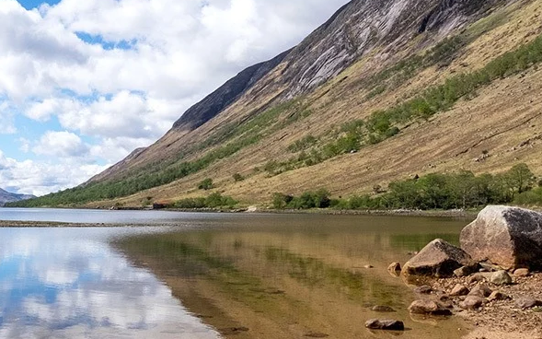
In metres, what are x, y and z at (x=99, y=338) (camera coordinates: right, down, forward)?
(-6.02, 5.97, 19.39)

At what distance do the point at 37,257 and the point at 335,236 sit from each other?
1480 inches

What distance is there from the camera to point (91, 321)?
22067mm

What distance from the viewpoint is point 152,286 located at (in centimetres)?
3173

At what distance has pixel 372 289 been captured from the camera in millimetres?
30916

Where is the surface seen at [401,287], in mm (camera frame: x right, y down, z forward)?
(6276, 6177, 31827)

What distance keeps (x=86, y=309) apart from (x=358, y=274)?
18213 mm

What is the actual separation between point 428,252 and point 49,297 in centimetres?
2126

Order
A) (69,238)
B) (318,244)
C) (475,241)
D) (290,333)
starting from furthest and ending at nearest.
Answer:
1. (69,238)
2. (318,244)
3. (475,241)
4. (290,333)

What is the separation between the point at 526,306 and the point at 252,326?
36.0ft

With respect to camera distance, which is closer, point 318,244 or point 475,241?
point 475,241

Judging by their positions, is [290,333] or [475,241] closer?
[290,333]

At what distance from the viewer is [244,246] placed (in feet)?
196

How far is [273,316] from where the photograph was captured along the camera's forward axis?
79.3ft

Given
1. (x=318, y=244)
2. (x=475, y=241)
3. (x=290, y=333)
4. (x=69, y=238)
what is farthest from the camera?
(x=69, y=238)

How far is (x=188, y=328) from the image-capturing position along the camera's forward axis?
846 inches

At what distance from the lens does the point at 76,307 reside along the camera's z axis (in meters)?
25.0

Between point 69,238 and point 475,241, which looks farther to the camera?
point 69,238

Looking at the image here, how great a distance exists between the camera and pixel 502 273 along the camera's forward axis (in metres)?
32.8

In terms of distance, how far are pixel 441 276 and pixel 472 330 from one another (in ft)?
41.3

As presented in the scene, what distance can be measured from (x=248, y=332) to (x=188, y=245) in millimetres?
41051

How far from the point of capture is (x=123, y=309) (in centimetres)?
2479

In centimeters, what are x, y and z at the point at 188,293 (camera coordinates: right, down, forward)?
(-445, 654, 3000)
